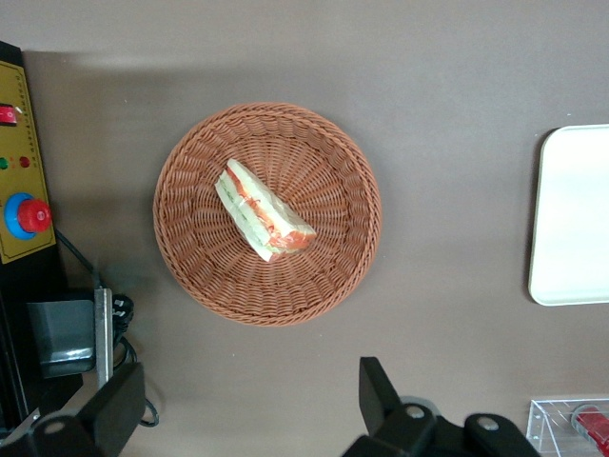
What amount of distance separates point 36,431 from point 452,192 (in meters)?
0.523

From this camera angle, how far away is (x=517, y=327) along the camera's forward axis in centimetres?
57.6

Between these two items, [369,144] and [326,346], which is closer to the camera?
[369,144]

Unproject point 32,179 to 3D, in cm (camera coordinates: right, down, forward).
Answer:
(-35.6, -7.0, 47.6)

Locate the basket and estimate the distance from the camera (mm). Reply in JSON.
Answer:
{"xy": [190, 258], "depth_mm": 507}

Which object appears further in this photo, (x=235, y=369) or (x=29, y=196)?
(x=235, y=369)

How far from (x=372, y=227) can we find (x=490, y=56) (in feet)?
0.904

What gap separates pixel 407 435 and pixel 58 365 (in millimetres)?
549

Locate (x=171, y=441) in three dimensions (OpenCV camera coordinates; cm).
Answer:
(-22.6, 34.7, 61.2)

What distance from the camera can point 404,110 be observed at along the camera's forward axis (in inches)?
19.60

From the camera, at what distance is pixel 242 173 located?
18.09 inches

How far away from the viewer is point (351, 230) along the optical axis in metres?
0.510

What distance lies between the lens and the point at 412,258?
0.546m

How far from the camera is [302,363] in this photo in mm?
583

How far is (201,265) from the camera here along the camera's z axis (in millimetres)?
515

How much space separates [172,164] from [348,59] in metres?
0.264

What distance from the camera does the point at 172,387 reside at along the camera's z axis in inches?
23.17

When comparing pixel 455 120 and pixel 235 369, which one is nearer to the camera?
pixel 455 120
